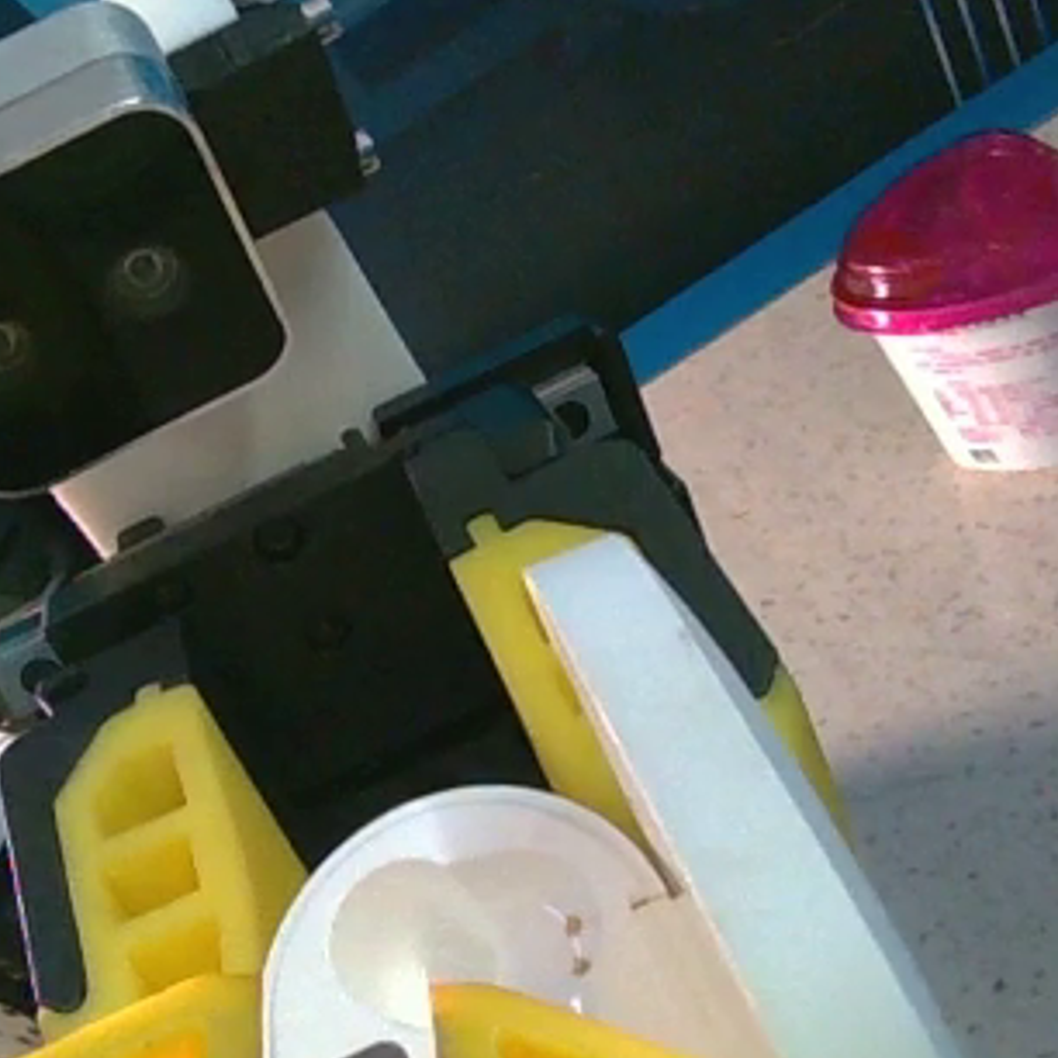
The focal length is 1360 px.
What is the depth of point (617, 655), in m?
0.092
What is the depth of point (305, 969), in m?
0.124
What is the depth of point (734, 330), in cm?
70.9
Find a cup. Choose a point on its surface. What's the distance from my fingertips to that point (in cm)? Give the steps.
Where the fingertips would meet: pixel (357, 1052), depth ≈ 9.3 cm
Cup: pixel (973, 267), depth ≈ 47.8 cm
Forward = object depth - fingertip depth = 47.8 - 9.3 = 38.5 cm
Right of the fingertips ≈ 22.5 cm
Down from the fingertips ≈ -13.5 cm
Total distance = √(forward² + right² + down²) = √(38.5² + 22.5² + (-13.5)²) = 46.6 cm
